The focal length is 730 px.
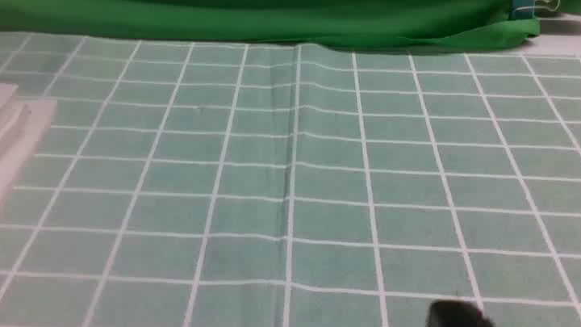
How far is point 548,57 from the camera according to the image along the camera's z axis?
583 millimetres

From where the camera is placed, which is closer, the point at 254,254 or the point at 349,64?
the point at 254,254

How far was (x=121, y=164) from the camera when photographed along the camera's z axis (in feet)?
1.41

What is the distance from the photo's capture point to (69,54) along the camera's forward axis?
554 millimetres

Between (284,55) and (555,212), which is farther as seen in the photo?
(284,55)

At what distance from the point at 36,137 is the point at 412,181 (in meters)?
0.23

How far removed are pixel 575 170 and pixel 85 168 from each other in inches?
11.47

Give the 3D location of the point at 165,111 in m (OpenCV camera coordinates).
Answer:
(-0.084, -0.034, 0.485)

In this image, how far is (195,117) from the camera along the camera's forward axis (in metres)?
0.48

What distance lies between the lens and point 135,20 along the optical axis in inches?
23.61

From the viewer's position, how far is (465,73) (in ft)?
1.82

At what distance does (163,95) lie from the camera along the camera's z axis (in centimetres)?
50.3

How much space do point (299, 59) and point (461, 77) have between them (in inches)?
4.80

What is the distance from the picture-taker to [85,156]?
0.43 meters

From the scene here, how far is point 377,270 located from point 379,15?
0.31m

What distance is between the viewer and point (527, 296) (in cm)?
34.9

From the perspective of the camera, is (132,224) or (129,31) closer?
(132,224)

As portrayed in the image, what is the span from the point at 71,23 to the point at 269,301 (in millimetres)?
360

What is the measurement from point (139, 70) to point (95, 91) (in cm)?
4.3

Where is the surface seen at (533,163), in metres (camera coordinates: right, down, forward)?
(0.148, 0.000, 0.450)

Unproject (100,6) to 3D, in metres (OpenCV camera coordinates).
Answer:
(-0.158, -0.130, 0.605)
